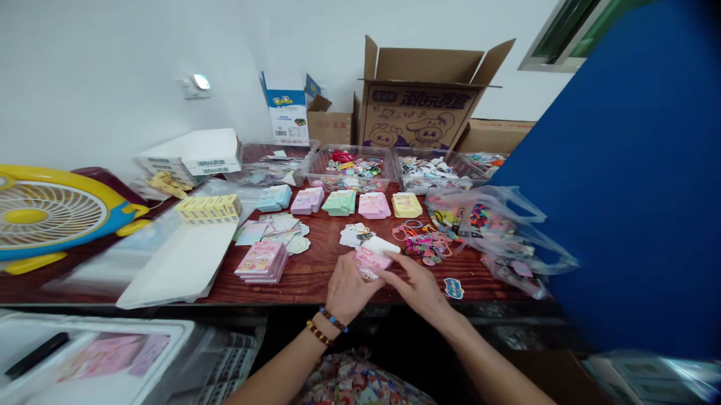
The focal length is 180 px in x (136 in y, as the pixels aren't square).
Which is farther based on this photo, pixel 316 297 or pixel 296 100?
pixel 296 100

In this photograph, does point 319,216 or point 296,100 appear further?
point 296,100

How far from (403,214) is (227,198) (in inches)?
21.64

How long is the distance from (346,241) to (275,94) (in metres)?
1.14

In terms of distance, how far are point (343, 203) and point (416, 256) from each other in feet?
1.00

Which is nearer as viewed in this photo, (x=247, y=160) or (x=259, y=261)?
(x=259, y=261)

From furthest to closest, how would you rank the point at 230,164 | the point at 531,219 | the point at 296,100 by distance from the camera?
1. the point at 296,100
2. the point at 230,164
3. the point at 531,219

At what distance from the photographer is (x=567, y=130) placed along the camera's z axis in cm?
43.4

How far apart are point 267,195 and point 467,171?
2.845 feet

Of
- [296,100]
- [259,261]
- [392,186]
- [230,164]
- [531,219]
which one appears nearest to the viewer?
[259,261]

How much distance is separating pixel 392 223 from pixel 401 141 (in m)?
0.72

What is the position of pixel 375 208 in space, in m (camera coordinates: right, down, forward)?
(0.069, 0.028, 0.587)

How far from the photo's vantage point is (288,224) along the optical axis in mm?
542

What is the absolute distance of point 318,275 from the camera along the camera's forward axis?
413mm

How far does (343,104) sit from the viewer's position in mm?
1245

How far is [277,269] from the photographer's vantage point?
392mm

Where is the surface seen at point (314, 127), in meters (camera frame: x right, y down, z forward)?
(-0.241, -0.592, 1.049)

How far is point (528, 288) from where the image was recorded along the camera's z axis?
37.4 cm

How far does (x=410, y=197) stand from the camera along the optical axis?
66.2cm

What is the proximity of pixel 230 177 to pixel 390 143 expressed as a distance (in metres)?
0.86

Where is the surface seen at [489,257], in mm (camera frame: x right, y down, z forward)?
(349, 192, 455)

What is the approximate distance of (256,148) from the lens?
3.041 feet

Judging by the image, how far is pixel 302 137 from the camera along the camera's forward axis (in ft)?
3.60
